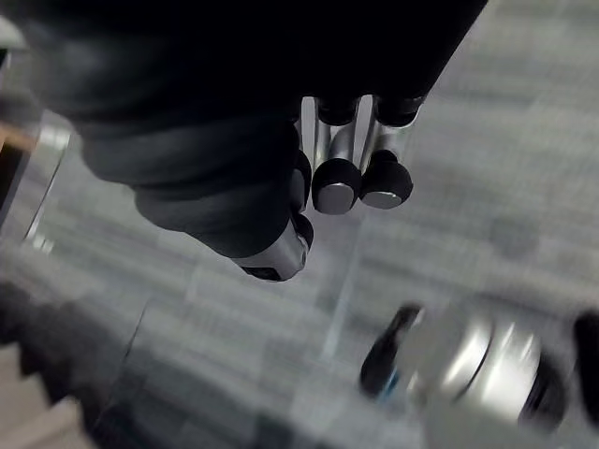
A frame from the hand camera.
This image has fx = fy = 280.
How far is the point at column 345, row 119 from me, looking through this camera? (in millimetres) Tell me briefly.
Close to 125mm.
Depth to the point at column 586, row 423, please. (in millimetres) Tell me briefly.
461mm or so.
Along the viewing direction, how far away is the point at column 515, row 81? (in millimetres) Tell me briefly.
Approximately 583mm.
